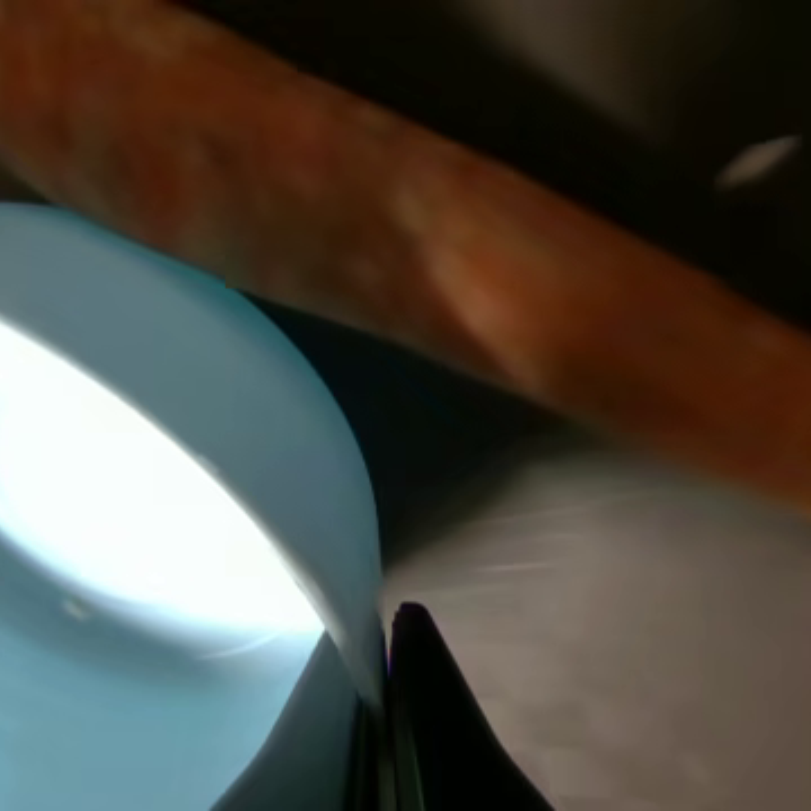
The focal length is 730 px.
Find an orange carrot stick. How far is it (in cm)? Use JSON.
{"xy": [257, 172], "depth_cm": 9.4}
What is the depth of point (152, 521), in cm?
13.5
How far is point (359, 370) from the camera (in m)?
0.11
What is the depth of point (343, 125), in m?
0.09
